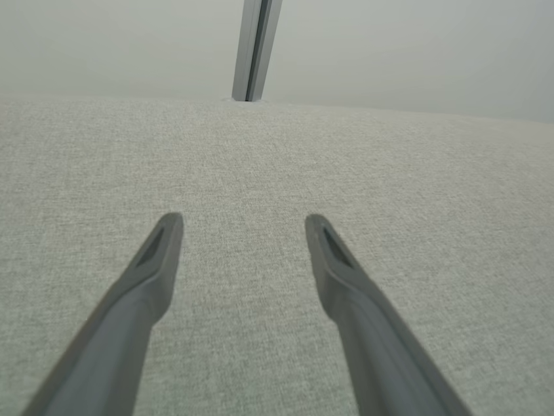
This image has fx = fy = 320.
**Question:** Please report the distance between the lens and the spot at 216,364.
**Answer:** Roughly 12.7 cm from the viewpoint.

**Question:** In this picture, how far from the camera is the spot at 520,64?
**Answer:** It's about 73.8 cm away.

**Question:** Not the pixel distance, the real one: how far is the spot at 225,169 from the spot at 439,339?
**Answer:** About 15.8 cm.

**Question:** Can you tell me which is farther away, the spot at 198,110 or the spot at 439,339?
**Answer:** The spot at 198,110, I'd say.

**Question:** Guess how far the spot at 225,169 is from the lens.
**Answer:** 22.2 cm or so.

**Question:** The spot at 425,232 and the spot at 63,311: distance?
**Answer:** approx 20.5 cm

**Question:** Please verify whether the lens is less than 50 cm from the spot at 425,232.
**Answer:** Yep.

